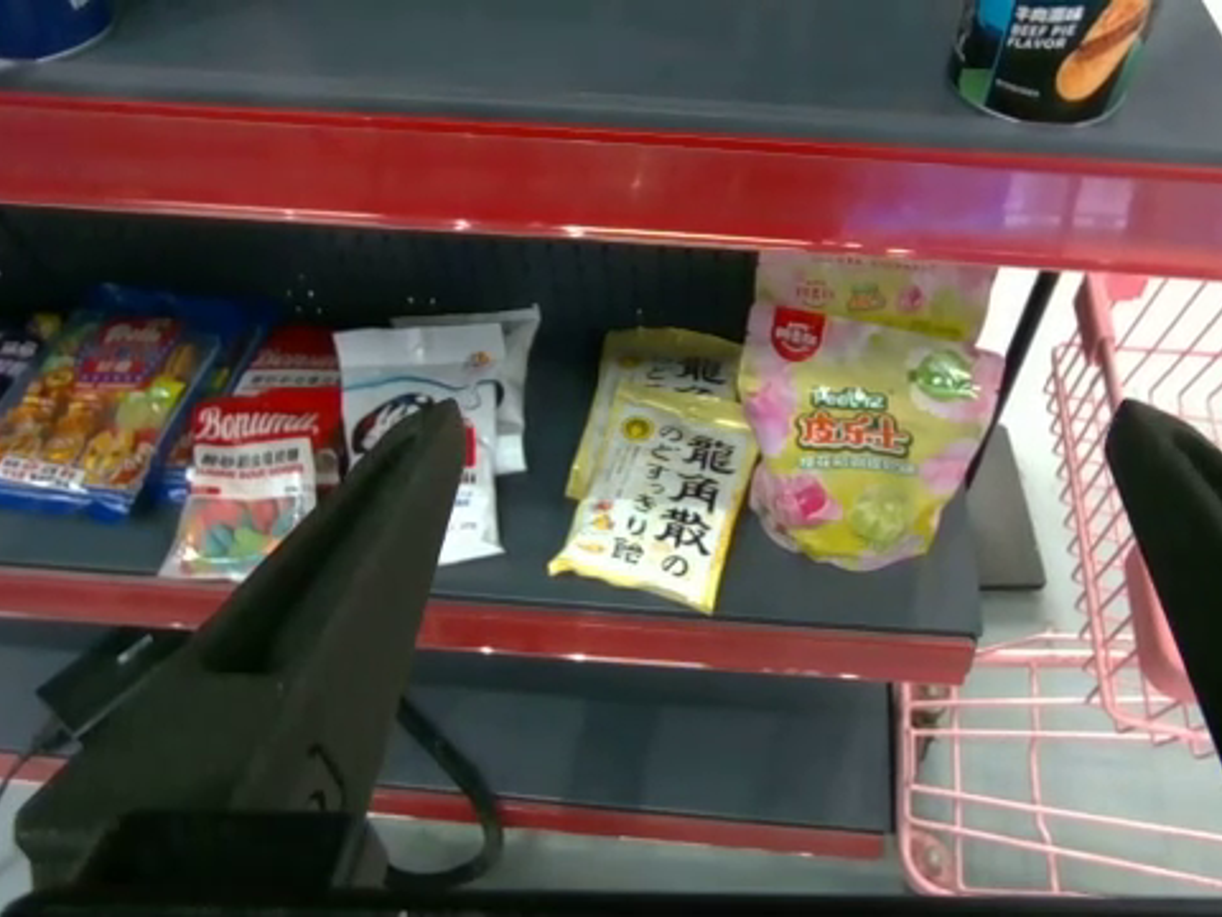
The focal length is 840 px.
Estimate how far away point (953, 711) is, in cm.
105.3
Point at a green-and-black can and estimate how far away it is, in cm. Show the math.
Location: (1045, 54)
Opposite edges: (953, 62), (1134, 62)
Apparent span = 1134 − 953 = 181 px
Actual span ≈ 6.0 cm
Distance = focal length × actual span ÷ apparent span = 840 × 6.0 ÷ 181 = 27.8 cm
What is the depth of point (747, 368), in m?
0.582
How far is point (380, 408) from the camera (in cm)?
69.3
